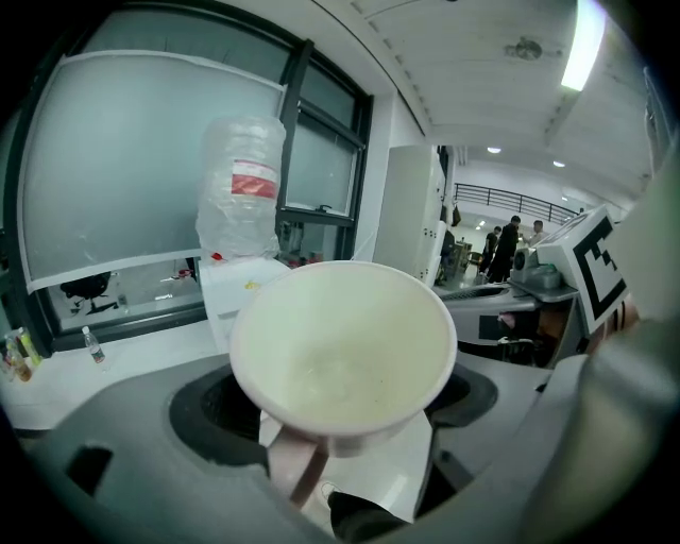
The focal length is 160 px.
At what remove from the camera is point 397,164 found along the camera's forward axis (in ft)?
4.13

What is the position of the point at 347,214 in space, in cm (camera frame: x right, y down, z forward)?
(8.3, -59.5, 159.7)

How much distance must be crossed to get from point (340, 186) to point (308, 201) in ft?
1.35

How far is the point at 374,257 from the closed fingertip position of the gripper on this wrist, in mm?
1497

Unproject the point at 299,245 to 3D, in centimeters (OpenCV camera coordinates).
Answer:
(-39.8, -25.1, 152.3)

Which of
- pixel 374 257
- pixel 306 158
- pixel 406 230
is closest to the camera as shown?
pixel 306 158

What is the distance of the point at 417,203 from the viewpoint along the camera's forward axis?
3.995 ft

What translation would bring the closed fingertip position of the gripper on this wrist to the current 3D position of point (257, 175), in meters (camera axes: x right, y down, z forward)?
(-0.245, -0.330, 0.282)

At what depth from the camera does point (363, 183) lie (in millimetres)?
1503

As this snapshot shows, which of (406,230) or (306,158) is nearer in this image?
(306,158)

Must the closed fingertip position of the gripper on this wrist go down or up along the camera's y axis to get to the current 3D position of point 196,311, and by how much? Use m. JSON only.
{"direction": "down", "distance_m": 0.197}

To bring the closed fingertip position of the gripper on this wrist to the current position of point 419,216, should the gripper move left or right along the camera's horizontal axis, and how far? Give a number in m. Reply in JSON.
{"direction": "right", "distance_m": 0.655}

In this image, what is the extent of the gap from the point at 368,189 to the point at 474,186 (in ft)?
21.30

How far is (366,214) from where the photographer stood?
154.8 cm

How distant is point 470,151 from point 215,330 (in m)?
8.61

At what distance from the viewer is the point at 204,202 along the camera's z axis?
1.171ft

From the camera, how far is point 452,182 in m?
4.87

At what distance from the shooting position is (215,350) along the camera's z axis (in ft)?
2.06

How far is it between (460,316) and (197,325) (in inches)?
45.98

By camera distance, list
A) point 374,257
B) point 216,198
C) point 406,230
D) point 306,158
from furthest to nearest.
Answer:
point 374,257 → point 406,230 → point 306,158 → point 216,198

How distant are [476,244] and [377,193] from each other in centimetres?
620.4

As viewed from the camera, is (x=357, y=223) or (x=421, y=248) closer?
(x=421, y=248)

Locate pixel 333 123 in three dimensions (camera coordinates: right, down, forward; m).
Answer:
(-0.056, -1.209, 1.032)

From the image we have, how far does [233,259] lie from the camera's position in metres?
0.45

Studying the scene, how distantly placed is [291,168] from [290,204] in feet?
0.89

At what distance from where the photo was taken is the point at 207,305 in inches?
14.27
